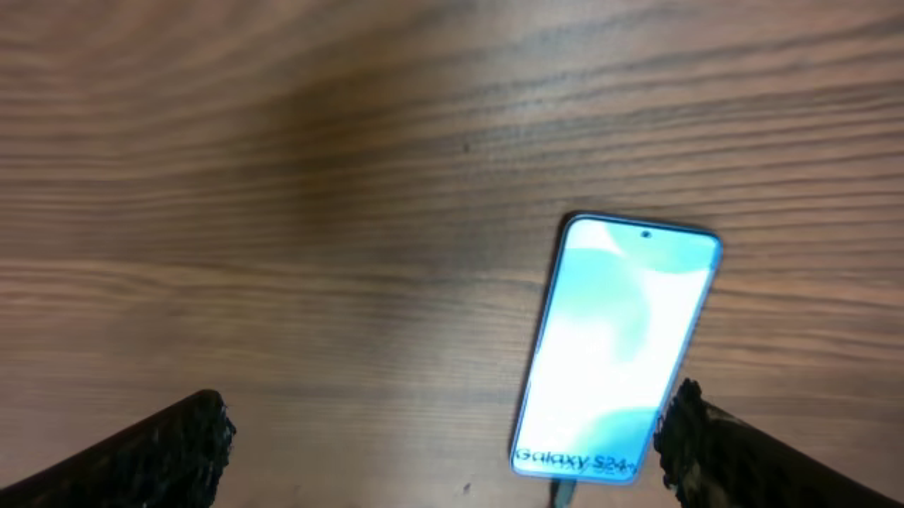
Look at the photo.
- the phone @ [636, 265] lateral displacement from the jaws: Right 8.7 cm
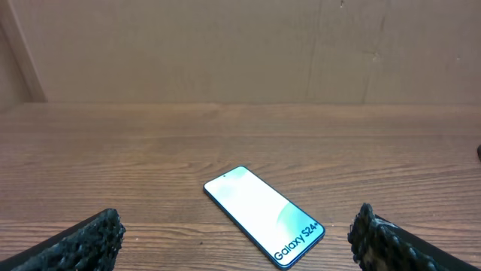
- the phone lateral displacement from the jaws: Right 4.4 cm
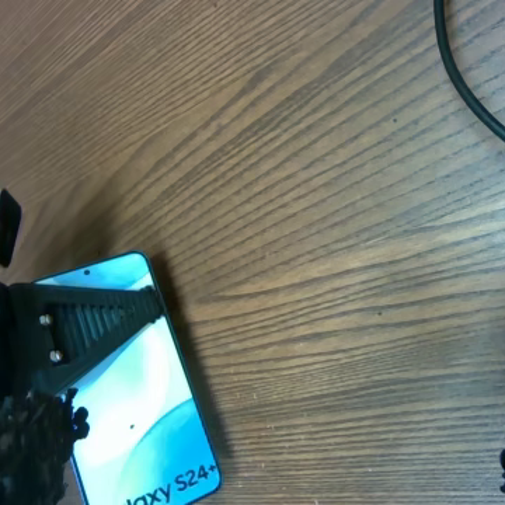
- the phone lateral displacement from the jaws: Left 9.1 cm
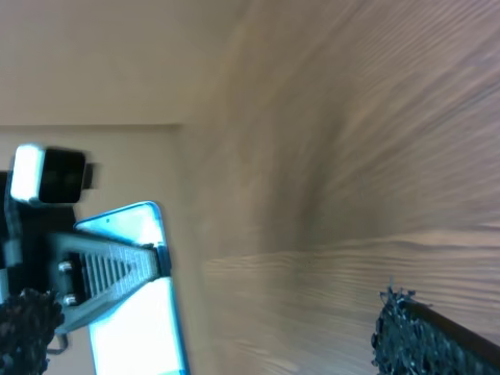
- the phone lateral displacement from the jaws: Left 5.1 cm
